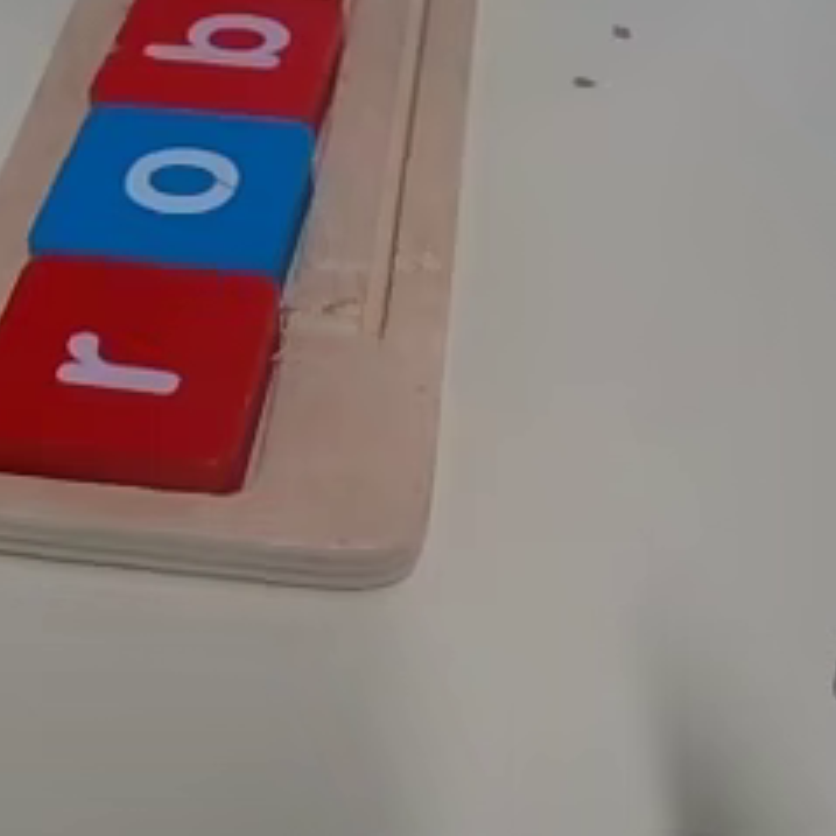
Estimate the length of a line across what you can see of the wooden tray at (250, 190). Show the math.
Actual size ~ 6.2 cm
Endpoints: (5, 167), (457, 210)
Apparent size = sqrt((457 - 5)**2 + (210 - 167)**2) = 454 px
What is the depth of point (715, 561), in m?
0.15
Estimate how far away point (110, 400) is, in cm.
15.2
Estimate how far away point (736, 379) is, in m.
0.17
